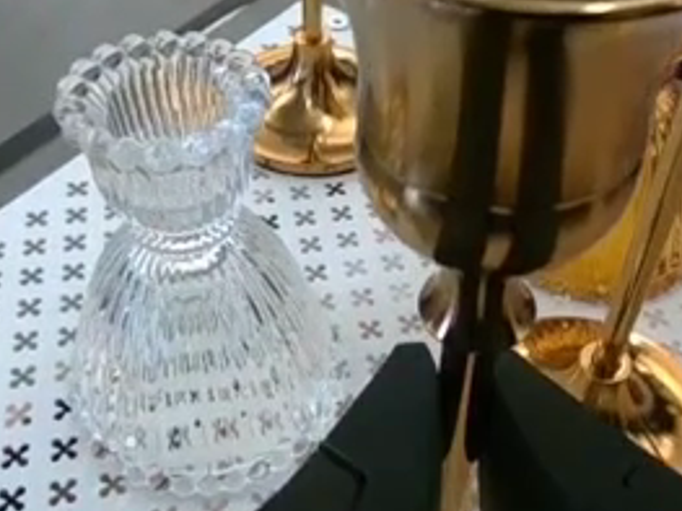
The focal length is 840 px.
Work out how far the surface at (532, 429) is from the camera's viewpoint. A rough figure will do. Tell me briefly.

Estimated at 80 mm.

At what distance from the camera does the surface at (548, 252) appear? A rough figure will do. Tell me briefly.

Depth: 87 mm.

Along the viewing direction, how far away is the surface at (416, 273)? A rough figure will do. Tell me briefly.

244 mm or so.

